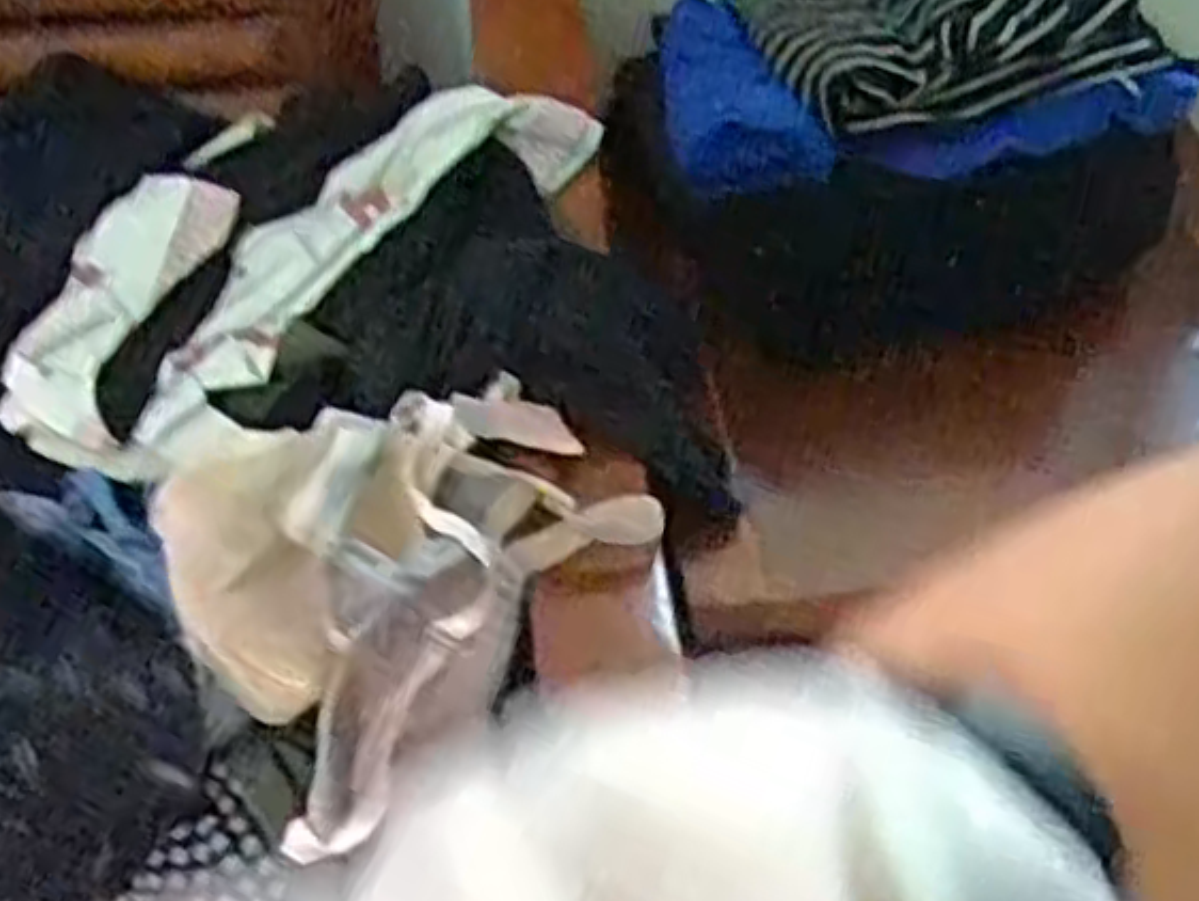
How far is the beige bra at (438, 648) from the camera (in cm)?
72.4
